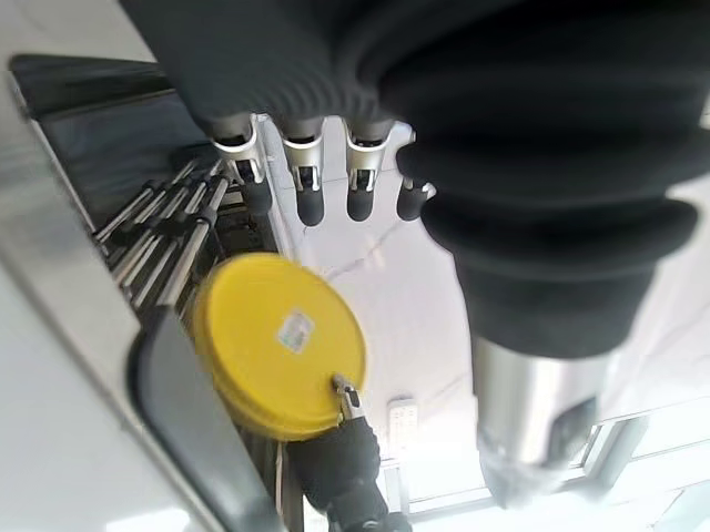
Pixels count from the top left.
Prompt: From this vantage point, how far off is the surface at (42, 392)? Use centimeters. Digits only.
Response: 7.7

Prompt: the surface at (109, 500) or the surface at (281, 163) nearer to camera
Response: surface at (109, 500)

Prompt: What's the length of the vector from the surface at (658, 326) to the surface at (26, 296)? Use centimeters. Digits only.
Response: 112.6

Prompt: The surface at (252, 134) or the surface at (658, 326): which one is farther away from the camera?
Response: surface at (658, 326)

